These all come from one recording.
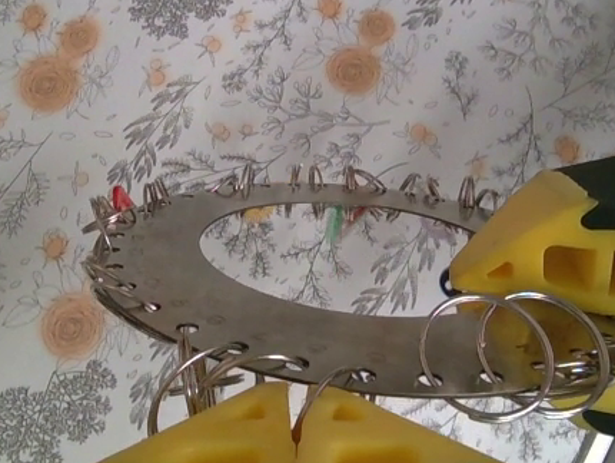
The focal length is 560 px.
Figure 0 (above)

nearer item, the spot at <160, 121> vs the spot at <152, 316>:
the spot at <152, 316>
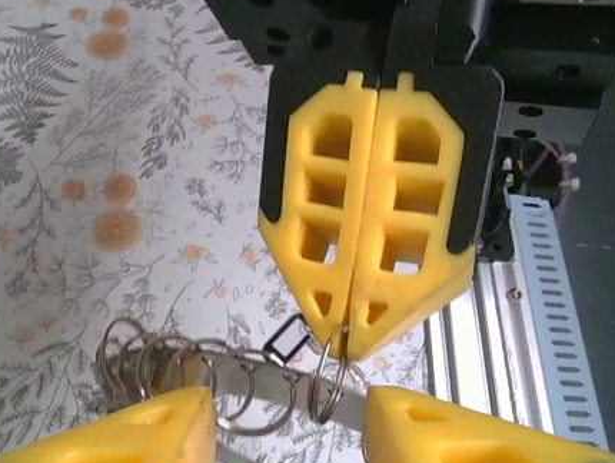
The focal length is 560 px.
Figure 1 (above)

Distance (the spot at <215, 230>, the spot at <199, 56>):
20 centimetres
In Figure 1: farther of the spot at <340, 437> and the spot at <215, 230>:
the spot at <215, 230>
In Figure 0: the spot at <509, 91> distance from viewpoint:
41 centimetres
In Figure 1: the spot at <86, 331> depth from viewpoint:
42 centimetres
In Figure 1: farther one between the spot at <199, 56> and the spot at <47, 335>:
the spot at <199, 56>
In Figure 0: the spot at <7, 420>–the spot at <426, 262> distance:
28 centimetres
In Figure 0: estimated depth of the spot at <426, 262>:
38 centimetres
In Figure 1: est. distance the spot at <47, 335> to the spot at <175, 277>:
10 centimetres
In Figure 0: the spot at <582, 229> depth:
12 centimetres
